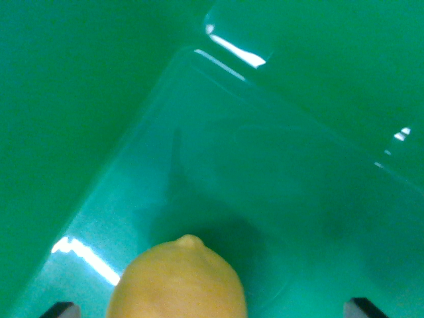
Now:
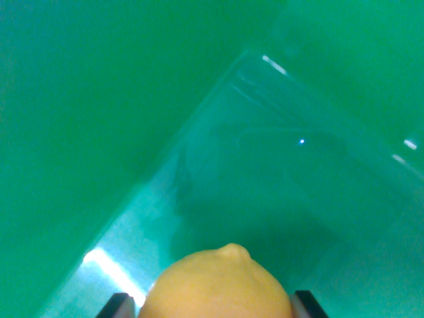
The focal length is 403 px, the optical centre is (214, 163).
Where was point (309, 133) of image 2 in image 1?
[255, 120]
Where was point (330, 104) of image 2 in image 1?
[273, 90]
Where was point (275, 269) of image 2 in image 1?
[233, 255]
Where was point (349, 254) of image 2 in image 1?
[302, 235]
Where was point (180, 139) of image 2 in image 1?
[131, 134]
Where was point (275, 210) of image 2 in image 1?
[228, 197]
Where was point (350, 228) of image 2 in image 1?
[301, 210]
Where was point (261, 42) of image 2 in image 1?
[200, 34]
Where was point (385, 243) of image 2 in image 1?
[336, 221]
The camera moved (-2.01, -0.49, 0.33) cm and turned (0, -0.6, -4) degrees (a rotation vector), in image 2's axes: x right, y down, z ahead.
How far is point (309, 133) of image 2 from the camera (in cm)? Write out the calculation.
In image 1: (255, 120)
Lens distortion: small
With the camera's turn undone = (255, 120) rotated by (0, 0.6, 4) degrees = (262, 123)
Parallax in x = 262 − 309 = -47 px
Pixels from centre = 262 − 214 = 48 px
Depth = (focal length × move right − pixels from centre × move ahead) / parallax = (403 × (-2.01) − 48 × 0.33) / (-47) = (-810.03 − 15.84) / (-47) = -825.87 / (-47) = 17.6 cm
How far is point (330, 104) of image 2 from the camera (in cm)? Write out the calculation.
In image 1: (273, 90)
Lens distortion: small
With the camera's turn undone = (273, 90) rotated by (0, 0.6, 4) degrees = (282, 94)
Parallax in x = 282 − 330 = -48 px
Pixels from centre = 282 − 214 = 68 px
Depth = (focal length × move right − pixels from centre × move ahead) / parallax = (403 × (-2.01) − 68 × 0.33) / (-48) = (-810.03 − 22.44) / (-48) = -832.47 / (-48) = 17.3 cm
